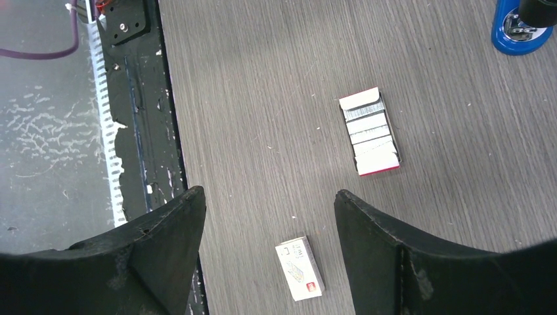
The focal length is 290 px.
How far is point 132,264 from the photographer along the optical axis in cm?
7.4

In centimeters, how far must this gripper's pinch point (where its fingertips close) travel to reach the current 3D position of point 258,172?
16.4

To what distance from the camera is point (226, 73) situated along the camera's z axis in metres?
0.33

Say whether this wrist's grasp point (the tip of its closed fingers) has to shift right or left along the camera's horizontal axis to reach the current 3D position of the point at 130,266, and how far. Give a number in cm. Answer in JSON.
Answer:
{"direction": "left", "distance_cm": 3.4}

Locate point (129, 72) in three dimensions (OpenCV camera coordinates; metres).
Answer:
(-0.198, -0.121, 0.385)

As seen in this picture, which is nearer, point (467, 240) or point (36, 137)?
point (467, 240)

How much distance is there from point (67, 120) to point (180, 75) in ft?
0.72

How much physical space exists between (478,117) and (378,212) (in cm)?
19.3

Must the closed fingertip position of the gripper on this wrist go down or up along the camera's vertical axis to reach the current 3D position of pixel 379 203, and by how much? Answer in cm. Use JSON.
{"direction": "down", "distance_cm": 2.1}

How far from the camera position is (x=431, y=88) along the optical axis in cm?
24.9

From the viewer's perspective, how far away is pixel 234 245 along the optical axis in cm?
32.2

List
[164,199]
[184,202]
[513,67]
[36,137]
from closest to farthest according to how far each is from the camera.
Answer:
[184,202] → [513,67] → [164,199] → [36,137]

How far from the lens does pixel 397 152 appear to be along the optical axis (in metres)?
0.26

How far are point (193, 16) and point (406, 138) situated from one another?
28.5cm

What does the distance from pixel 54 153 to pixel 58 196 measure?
69 millimetres

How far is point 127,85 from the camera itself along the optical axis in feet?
1.26

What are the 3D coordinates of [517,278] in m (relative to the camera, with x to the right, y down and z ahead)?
(0.036, 0.018, 0.042)

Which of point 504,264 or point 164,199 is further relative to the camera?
point 164,199

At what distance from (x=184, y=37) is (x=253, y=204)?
22.5 cm

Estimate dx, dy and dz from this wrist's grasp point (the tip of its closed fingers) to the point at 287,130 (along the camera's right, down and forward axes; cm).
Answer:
(1.6, -5.0, 15.0)

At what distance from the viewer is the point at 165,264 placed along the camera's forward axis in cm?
9.5

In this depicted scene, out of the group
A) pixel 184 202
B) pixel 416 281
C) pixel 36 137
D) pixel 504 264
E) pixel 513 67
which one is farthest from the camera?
pixel 36 137

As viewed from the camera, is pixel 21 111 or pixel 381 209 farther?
pixel 21 111

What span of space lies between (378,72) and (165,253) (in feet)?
0.80

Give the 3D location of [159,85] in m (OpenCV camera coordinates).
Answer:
(-0.150, -0.098, 0.366)

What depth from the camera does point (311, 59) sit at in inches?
11.44

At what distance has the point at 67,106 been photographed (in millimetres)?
432
